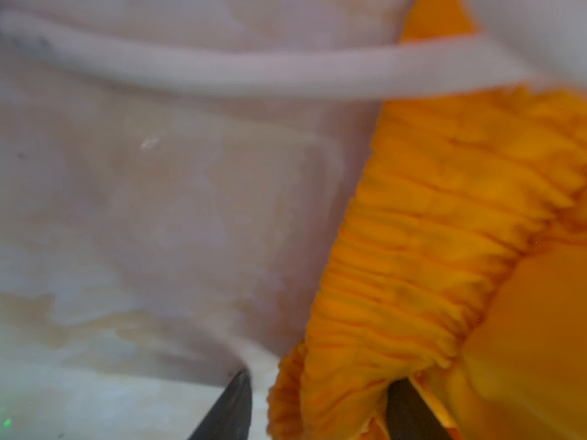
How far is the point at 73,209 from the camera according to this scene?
0.058m

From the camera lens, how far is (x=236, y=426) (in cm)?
7.7

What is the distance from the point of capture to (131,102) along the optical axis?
4.8cm

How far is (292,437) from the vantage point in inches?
3.10

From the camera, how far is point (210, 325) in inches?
3.03

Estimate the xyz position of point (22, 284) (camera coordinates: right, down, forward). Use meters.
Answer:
(-0.059, 0.013, 0.066)

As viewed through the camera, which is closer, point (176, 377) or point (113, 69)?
point (113, 69)

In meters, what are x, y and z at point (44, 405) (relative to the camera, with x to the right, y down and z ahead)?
(-0.075, 0.053, 0.091)

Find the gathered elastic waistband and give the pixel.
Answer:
(425, 246)

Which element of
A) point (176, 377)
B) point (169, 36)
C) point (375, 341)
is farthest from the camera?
point (176, 377)

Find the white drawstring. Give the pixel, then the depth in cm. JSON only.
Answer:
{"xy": [231, 72], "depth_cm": 4.7}

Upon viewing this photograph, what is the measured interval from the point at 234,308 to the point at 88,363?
4.4 centimetres

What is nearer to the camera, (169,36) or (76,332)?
(169,36)

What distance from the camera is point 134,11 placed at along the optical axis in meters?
0.043

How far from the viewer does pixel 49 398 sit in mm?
89

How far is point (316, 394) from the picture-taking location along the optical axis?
0.072 metres

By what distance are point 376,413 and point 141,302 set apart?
7.1 cm

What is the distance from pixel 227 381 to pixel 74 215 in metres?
0.063
